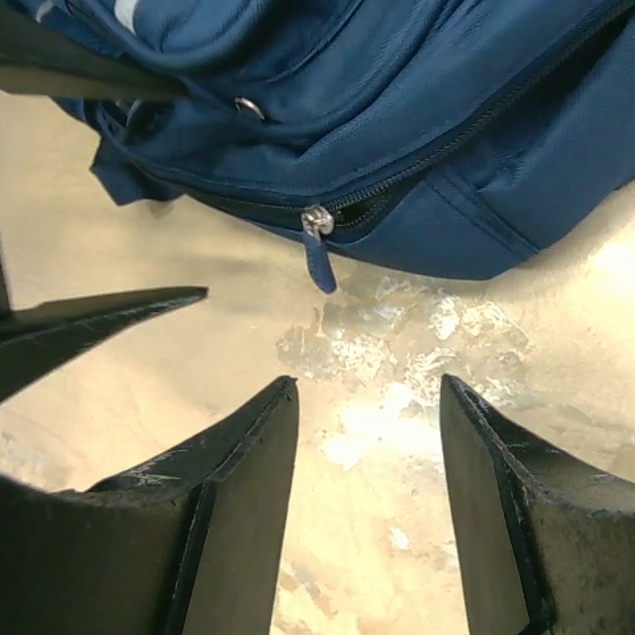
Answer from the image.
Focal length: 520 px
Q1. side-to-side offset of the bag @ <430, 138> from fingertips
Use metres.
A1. Should be 0.02 metres to the right.

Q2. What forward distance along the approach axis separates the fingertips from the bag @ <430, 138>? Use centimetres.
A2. Around 5 centimetres to go.

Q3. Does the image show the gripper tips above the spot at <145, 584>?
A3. Yes.

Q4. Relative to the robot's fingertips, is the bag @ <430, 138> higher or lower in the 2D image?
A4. In the 2D image, the bag @ <430, 138> appears higher than the robot's fingertips.

